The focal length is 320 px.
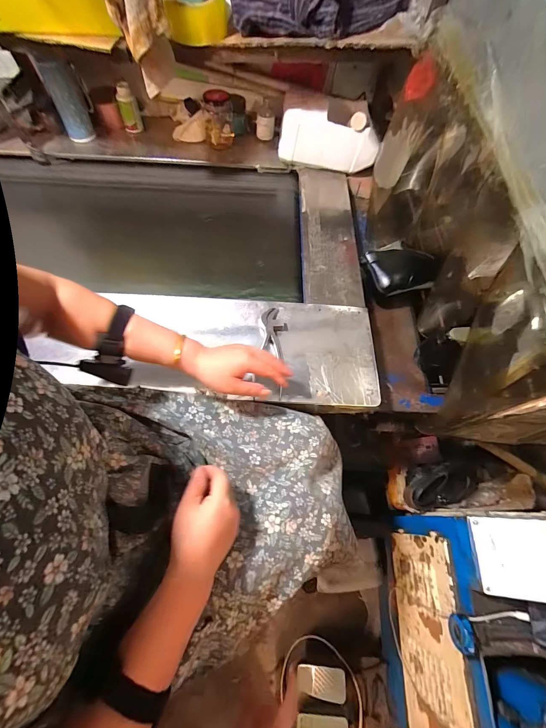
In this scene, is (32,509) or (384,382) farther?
(384,382)

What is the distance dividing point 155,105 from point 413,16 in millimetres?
683

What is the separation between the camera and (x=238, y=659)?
3.367 feet

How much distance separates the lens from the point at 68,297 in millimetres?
414

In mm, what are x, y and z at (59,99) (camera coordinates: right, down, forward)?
(-522, -648, 796)

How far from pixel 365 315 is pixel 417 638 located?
2.488 feet

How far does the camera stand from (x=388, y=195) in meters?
0.861

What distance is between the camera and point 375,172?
2.986 ft

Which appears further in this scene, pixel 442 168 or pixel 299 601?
pixel 299 601

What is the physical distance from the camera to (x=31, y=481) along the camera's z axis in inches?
9.18

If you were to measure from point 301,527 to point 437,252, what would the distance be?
66.3 cm

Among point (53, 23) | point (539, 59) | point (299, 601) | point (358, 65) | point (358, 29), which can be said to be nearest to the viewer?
point (539, 59)

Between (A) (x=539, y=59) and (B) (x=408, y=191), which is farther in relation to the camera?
(B) (x=408, y=191)

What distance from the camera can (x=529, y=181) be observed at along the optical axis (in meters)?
0.422

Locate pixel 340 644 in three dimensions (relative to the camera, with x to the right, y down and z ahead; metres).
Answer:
(0.218, 0.904, 1.033)

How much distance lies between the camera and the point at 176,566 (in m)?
0.351

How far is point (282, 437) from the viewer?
1.729 ft

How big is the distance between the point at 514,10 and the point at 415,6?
41.0cm

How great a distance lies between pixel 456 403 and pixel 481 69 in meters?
0.572

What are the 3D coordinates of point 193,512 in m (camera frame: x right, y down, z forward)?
(-0.093, 0.175, 0.378)

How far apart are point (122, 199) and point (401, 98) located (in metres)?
0.722

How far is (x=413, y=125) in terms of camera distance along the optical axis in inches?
29.25

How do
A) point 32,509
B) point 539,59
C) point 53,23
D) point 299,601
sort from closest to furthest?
point 32,509 → point 539,59 → point 53,23 → point 299,601
